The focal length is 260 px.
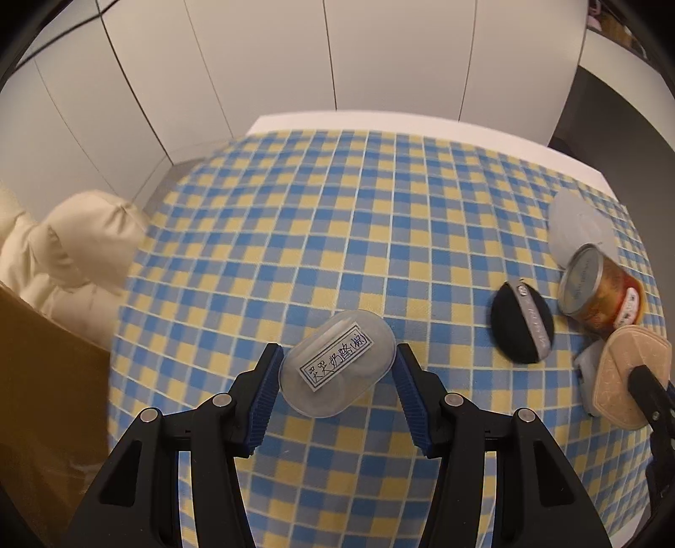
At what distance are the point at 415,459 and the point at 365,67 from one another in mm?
960

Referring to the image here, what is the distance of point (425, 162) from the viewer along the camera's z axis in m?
0.212

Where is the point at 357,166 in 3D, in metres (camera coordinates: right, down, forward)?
(0.019, -0.107, 0.214)

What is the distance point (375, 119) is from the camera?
0.255 meters

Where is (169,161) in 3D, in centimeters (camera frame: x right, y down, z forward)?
(-86.3, -64.6, 102.6)

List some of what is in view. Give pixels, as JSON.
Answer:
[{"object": "cream cushion", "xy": [85, 245]}]

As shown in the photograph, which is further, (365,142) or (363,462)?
(365,142)

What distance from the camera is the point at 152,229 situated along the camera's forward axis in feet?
0.635

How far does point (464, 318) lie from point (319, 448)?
0.374 feet

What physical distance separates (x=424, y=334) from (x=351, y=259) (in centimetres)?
6.7

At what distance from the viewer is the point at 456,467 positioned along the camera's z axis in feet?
0.152

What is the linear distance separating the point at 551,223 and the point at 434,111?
0.828m

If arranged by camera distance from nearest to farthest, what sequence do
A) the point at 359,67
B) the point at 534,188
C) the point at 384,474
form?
the point at 384,474 < the point at 534,188 < the point at 359,67

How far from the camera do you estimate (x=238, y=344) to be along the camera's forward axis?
0.150 metres

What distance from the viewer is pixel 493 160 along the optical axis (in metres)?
0.213

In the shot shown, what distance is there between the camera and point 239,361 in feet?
0.477

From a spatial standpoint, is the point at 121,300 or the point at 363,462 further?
the point at 121,300

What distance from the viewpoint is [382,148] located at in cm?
22.5
